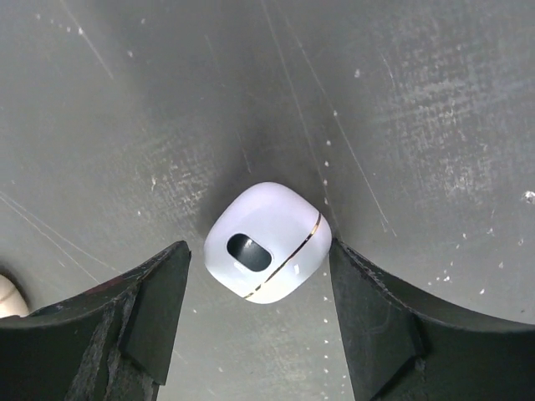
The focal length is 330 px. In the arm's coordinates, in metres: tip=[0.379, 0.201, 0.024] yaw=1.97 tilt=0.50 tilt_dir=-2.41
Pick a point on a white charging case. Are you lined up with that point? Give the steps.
White charging case: pixel (268, 242)
Where the gripper would land: (259, 247)
Gap right in the picture: about 0.007 m
Gap up in the picture: about 0.011 m
Picture right, in the arm's axes = (cos(yaw), sin(yaw)) = (cos(1.97), sin(1.97)) = (-0.389, 0.921)
Picture up, in the arm's axes = (-sin(yaw), cos(yaw)) = (-0.921, -0.389)
Move = gap right * picture right + gap up * picture up = 0.007 * (-0.389, 0.921) + 0.011 * (-0.921, -0.389) = (-0.013, 0.002) m
Goal = tip + move = (0.379, 0.201) + (-0.013, 0.002) = (0.366, 0.203) m
Distance to move = sqrt((-0.013)^2 + 0.002^2) = 0.013 m
Lined up (within 0.02 m)? 0.013 < 0.02, so yes
